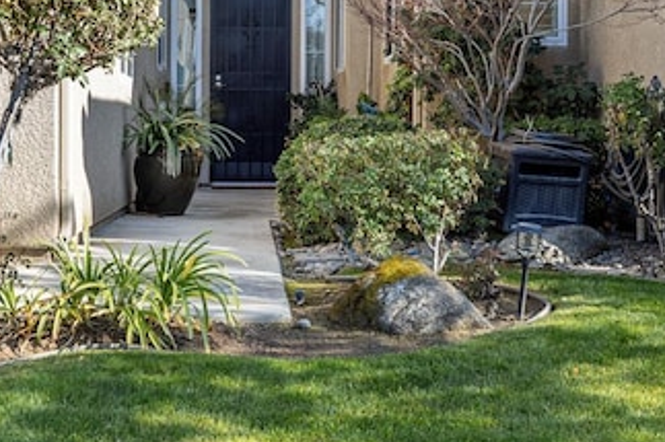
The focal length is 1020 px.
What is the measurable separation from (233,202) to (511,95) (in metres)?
4.13

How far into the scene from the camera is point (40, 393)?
11.9 ft

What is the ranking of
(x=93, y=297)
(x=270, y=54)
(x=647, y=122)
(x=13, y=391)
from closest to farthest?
(x=13, y=391) < (x=93, y=297) < (x=647, y=122) < (x=270, y=54)

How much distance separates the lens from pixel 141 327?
171 inches

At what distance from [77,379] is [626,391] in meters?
2.04

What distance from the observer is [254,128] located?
1416 centimetres

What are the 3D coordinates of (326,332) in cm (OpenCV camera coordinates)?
(-3, 52, 486)

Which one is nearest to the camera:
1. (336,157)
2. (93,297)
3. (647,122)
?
(93,297)

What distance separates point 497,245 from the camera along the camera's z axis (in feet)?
23.4

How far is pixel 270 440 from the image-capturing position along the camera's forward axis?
328 centimetres

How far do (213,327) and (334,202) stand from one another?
1370mm

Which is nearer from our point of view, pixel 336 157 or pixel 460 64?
pixel 336 157

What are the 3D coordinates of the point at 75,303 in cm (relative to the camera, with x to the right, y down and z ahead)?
(-114, 37, 446)

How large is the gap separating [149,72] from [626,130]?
6228 millimetres

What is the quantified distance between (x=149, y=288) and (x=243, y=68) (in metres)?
9.56

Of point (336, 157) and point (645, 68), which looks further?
point (645, 68)

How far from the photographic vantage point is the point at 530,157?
7680mm

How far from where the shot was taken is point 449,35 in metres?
8.48

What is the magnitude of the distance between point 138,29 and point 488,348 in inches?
84.2

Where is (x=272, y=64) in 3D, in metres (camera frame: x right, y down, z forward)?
(-0.83, -2.19, 14.09)

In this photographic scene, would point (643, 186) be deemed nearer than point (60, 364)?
No

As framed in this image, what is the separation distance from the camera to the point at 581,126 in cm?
826

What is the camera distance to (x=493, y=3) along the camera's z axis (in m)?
8.15
